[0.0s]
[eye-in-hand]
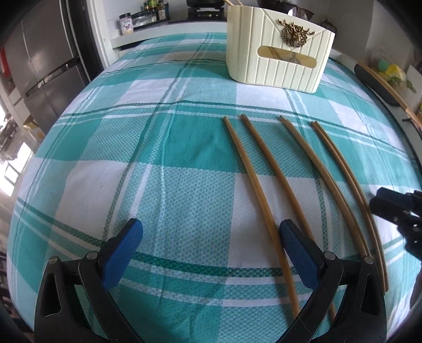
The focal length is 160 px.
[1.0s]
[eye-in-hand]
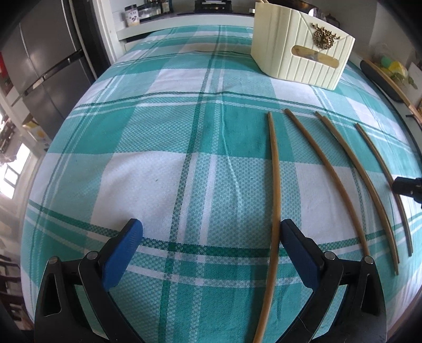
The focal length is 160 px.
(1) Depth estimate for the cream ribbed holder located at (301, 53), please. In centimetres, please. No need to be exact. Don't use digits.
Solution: Sixteen centimetres
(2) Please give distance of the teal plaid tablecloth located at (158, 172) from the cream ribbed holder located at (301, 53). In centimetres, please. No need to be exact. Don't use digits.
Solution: Twenty-six centimetres
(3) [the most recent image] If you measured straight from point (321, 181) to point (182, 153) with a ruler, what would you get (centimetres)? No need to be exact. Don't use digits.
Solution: Thirteen centimetres
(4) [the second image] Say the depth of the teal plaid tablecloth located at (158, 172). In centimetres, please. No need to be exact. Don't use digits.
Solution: Thirteen centimetres
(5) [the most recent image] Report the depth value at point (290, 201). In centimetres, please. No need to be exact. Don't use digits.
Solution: Twelve centimetres
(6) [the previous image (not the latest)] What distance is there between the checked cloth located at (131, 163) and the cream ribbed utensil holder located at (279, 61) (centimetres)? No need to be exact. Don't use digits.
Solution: Twenty-three centimetres
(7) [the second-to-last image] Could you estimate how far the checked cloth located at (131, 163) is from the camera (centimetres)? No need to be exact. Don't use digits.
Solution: Fourteen centimetres
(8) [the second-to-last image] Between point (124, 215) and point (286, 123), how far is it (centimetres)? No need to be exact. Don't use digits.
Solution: Nineteen centimetres
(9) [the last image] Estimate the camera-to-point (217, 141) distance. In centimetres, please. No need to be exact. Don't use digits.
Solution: Fifteen centimetres
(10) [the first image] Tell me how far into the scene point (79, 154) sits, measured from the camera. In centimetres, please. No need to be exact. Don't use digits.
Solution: Fifteen centimetres
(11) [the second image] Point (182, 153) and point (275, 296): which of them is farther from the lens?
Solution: Point (182, 153)
